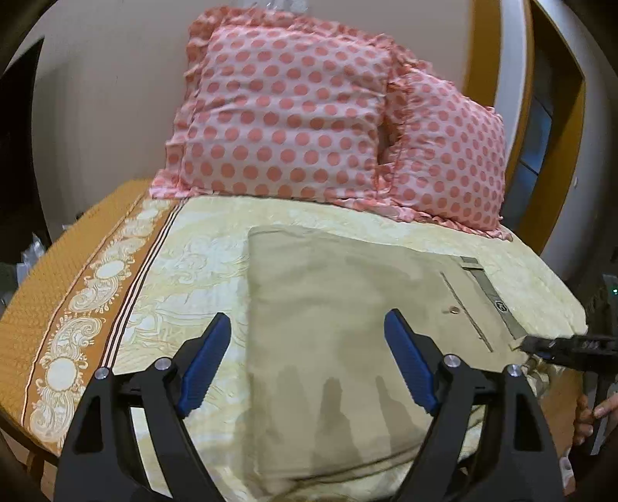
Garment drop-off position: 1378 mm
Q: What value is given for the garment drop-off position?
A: The garment drop-off position is 1378 mm.
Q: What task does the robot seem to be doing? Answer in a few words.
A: Folding or handling clothing
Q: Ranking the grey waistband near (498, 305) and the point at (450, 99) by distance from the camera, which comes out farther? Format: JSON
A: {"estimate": "point at (450, 99)"}
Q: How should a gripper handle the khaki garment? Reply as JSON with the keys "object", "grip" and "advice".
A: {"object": "khaki garment", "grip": "gentle pinch on the edge of the fabric", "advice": "Lift slowly and avoid catching the bed cover underneath."}
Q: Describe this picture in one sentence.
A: Black and blue gripper fingers face a khaki garment lying on a patterned bed cover, with two pink polka-dot pillows behind it and a second gripper at the right edge.
